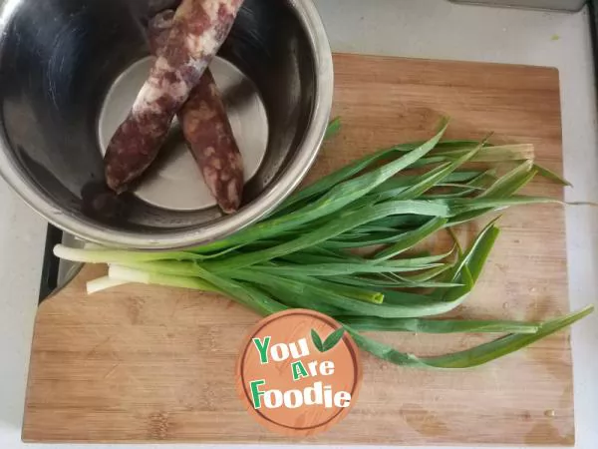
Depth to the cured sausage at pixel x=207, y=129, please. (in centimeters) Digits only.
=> 68.9
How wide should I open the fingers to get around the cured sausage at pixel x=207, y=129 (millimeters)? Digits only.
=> 33
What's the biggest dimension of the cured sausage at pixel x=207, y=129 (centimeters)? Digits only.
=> 15.5
